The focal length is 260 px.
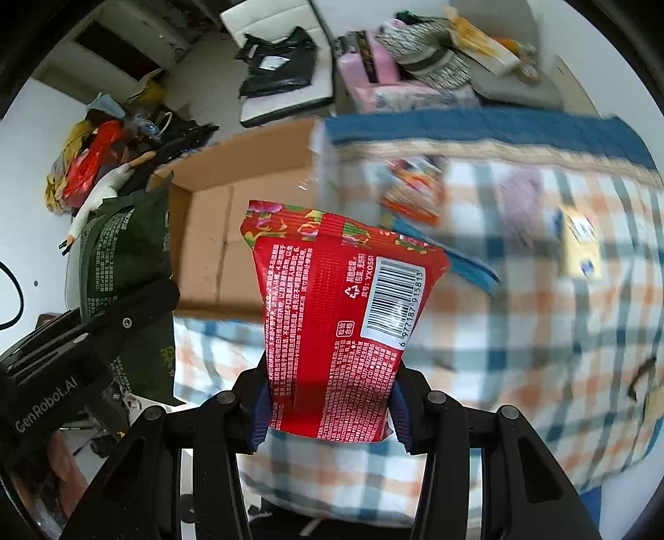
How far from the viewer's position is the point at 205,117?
1.722m

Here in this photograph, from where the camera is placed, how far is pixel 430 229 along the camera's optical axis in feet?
1.024

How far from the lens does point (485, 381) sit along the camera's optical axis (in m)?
0.262

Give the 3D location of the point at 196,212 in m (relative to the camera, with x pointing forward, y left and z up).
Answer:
(0.445, 0.263, 0.139)

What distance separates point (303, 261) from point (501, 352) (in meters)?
0.304

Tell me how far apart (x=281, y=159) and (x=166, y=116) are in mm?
2115

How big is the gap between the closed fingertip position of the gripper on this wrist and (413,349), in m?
0.205

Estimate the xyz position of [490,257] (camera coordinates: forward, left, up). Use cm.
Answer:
(28.2, -20.6, 3.2)

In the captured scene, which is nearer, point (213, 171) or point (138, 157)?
point (213, 171)

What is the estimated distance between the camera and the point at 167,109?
150.3 cm

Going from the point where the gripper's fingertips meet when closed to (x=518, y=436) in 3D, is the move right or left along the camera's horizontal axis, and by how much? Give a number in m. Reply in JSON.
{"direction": "right", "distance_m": 0.053}

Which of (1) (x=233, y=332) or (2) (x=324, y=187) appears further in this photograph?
(1) (x=233, y=332)

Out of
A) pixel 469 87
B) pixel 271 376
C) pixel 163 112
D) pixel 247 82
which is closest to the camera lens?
pixel 271 376

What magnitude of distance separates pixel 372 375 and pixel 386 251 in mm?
44

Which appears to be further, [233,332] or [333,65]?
[333,65]

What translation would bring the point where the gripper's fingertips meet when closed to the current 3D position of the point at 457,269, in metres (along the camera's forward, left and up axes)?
(0.163, -0.158, 0.053)

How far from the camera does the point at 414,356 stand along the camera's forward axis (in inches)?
11.72

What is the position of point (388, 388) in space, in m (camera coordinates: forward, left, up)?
(0.088, -0.022, -0.040)

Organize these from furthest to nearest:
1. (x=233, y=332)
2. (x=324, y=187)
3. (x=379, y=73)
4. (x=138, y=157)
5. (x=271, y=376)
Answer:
(x=138, y=157)
(x=379, y=73)
(x=233, y=332)
(x=324, y=187)
(x=271, y=376)

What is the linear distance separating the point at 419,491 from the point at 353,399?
33.6 centimetres

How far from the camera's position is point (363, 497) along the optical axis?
0.286 metres

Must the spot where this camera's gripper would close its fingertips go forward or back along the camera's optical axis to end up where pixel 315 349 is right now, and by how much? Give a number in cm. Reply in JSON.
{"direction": "back", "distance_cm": 4.4}

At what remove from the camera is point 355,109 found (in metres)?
1.019

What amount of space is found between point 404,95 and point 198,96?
2301 millimetres

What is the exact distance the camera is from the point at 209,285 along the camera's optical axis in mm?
411

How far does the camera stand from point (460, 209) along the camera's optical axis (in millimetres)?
302

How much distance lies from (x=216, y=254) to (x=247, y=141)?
20.1 cm
